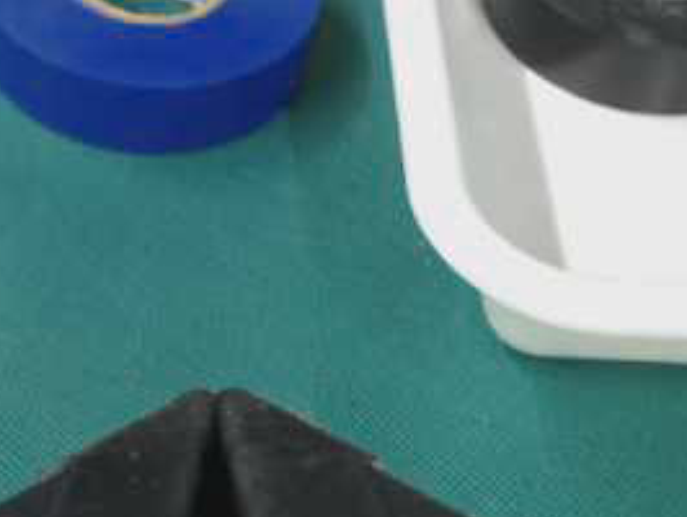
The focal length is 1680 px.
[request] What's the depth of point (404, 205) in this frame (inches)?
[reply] It's 13.6 in away.
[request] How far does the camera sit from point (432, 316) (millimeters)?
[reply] The camera is 326 mm from point (432, 316).
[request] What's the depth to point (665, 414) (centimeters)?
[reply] About 31.9 cm from the camera.
